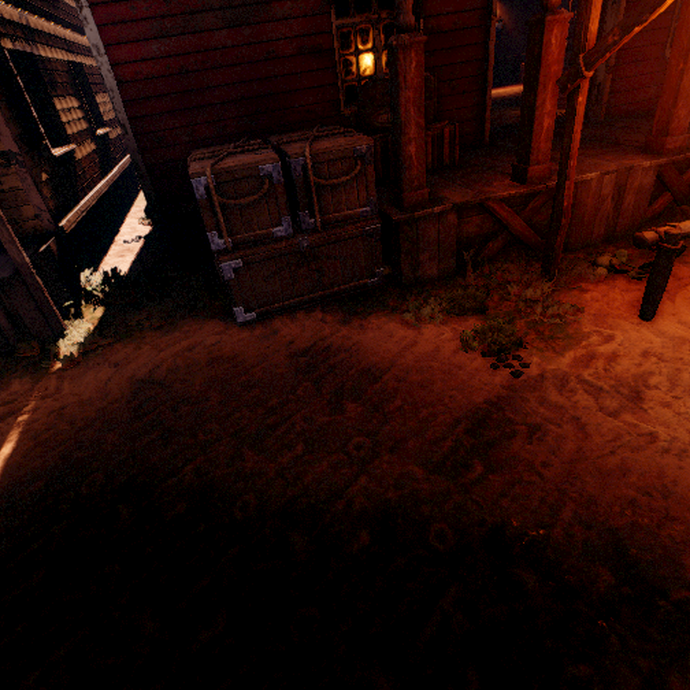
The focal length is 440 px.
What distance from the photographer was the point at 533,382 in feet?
12.9

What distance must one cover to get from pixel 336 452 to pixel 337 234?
9.71 feet

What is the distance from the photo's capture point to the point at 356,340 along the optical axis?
16.1 feet

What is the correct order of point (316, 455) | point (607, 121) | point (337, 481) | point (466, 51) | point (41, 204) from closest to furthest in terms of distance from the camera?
1. point (337, 481)
2. point (316, 455)
3. point (41, 204)
4. point (466, 51)
5. point (607, 121)

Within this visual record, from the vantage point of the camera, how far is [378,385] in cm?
415

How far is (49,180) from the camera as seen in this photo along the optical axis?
7169mm

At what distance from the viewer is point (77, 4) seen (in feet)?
19.2

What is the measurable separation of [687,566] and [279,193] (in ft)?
15.7

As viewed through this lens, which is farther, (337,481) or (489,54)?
(489,54)

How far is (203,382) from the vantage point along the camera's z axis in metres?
4.57

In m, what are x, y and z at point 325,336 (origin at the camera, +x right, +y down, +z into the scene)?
(-0.24, -0.08, 5.08)

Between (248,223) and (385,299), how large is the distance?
6.21 feet

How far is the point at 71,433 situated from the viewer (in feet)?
13.4

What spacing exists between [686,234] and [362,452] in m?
3.65

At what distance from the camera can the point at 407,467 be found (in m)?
3.26

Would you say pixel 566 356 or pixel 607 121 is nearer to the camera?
pixel 566 356

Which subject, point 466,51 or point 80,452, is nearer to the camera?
point 80,452

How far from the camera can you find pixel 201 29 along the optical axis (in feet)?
20.7

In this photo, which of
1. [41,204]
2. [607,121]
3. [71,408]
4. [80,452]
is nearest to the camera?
[80,452]

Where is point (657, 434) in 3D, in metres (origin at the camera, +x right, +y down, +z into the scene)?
(2.29, 0.67, 3.23)

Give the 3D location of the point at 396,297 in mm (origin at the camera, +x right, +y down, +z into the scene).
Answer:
(646, -578, 5660)

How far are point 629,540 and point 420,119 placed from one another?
4427mm

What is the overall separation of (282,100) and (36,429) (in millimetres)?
5749
